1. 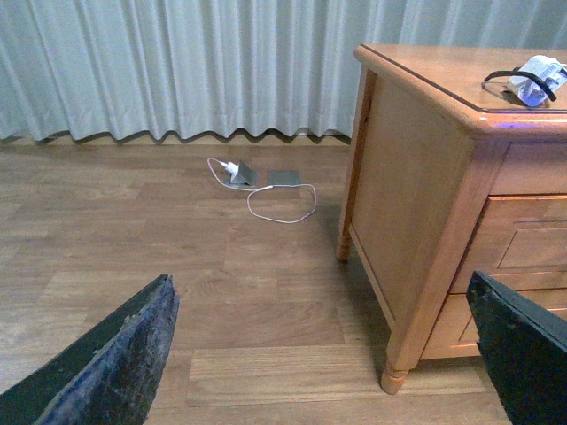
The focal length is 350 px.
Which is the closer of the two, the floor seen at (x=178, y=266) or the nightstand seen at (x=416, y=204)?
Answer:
The nightstand.
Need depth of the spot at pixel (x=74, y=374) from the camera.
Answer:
63 millimeters.
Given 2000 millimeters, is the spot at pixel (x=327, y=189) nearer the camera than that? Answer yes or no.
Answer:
Yes.
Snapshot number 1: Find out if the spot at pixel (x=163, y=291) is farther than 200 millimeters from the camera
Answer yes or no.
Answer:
No.
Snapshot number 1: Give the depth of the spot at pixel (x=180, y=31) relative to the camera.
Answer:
1389 millimeters.
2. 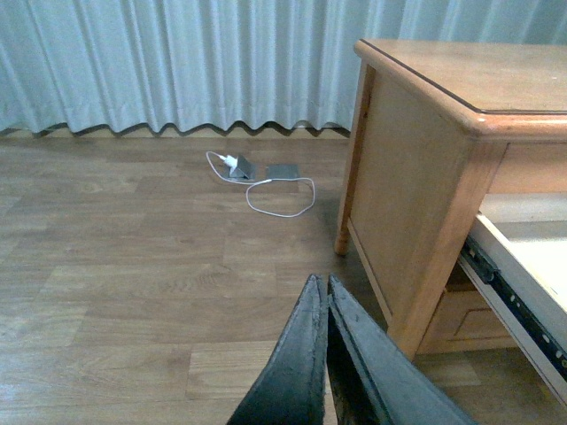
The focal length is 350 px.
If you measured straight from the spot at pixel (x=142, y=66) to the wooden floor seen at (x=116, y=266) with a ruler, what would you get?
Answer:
940 millimeters.
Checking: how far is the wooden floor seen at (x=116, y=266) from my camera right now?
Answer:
913 millimeters.
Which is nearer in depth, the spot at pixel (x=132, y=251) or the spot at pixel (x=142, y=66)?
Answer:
The spot at pixel (x=132, y=251).
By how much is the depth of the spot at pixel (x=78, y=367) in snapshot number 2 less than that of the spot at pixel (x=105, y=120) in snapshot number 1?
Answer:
893 millimeters.
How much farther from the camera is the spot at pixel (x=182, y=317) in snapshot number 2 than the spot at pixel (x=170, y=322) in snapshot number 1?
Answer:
687 millimeters.
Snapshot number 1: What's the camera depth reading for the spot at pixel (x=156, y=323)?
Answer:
88 millimeters.
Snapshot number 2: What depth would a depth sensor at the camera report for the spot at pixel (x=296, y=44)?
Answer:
1492 millimeters.
